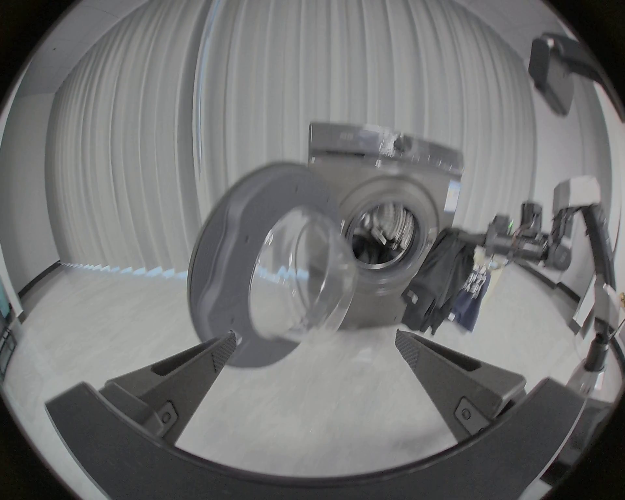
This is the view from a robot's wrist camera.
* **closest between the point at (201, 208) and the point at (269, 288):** the point at (269, 288)
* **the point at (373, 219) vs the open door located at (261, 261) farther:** the point at (373, 219)
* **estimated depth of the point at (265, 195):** 0.227 m
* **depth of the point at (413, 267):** 0.636 m
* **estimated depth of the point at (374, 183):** 0.506 m
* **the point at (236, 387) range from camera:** 0.478 m
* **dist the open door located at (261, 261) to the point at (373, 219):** 0.727 m
